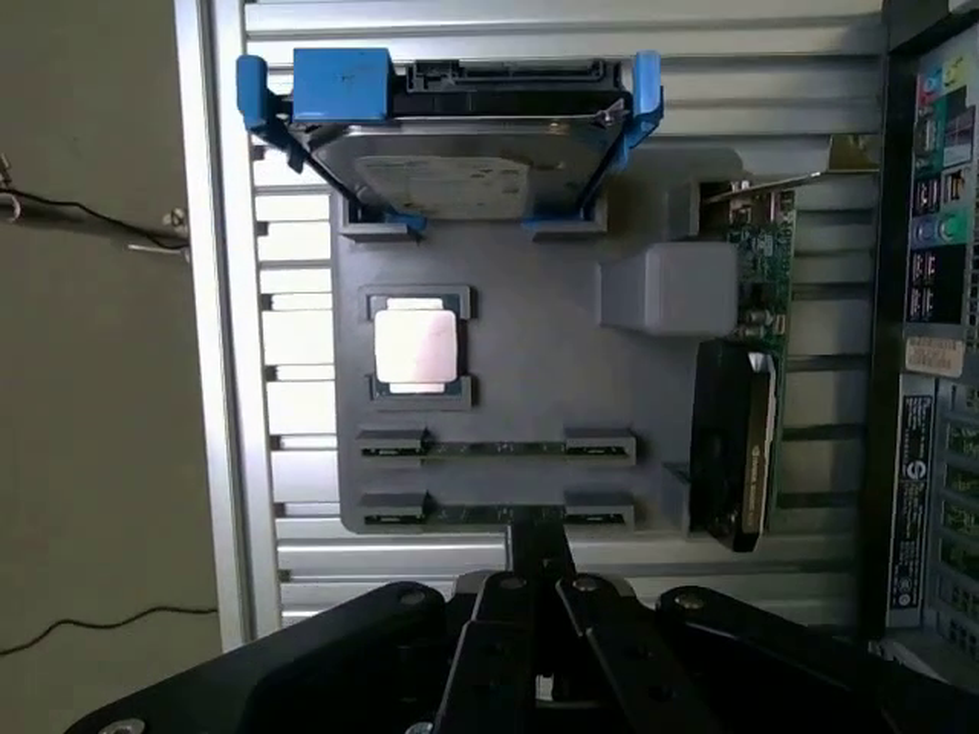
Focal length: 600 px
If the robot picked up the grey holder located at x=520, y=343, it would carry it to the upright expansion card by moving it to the right in the frame.
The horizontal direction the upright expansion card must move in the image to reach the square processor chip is left.
